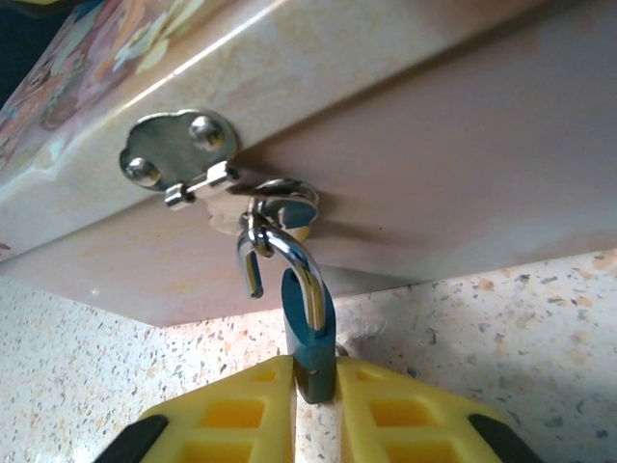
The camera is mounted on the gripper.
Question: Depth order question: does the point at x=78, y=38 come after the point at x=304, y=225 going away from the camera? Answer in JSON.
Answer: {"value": true}

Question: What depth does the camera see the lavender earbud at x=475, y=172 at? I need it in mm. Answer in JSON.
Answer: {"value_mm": null}

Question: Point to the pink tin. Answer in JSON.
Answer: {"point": [434, 174]}

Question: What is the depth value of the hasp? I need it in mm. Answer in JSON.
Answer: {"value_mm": 57}

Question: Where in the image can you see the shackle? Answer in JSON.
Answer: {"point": [294, 261]}

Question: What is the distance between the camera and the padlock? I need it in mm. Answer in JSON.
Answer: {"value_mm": 80}

